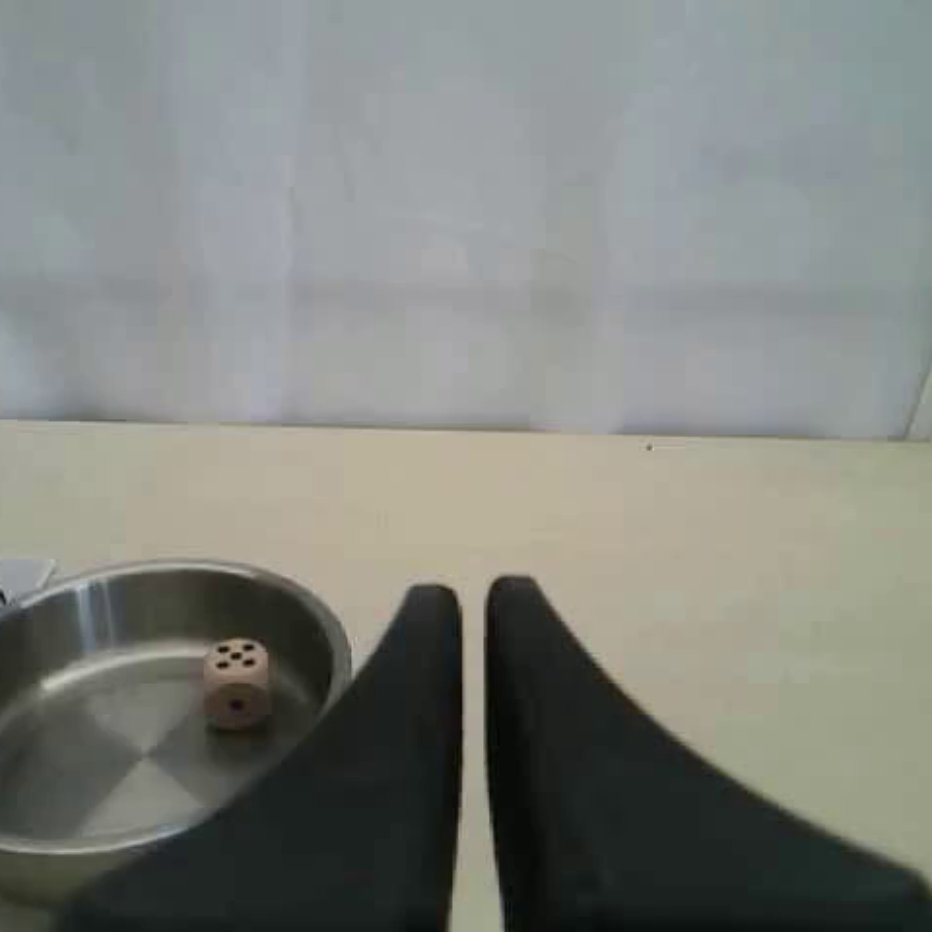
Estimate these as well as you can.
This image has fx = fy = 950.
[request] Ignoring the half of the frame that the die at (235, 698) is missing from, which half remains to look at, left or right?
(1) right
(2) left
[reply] 2
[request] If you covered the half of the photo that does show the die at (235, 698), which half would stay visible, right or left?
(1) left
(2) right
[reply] 2
